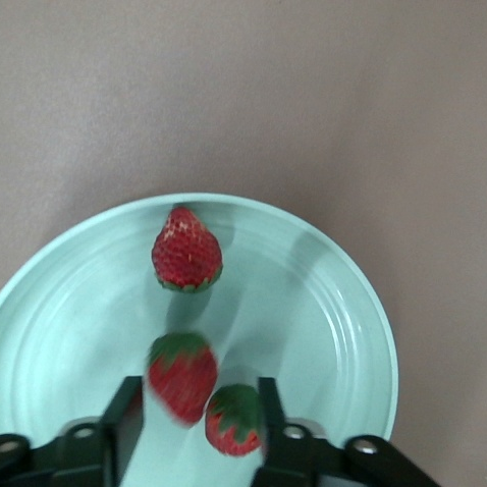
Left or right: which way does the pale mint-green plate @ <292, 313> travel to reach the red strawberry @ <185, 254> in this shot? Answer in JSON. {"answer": "left"}
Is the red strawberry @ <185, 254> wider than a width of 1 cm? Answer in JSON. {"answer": true}
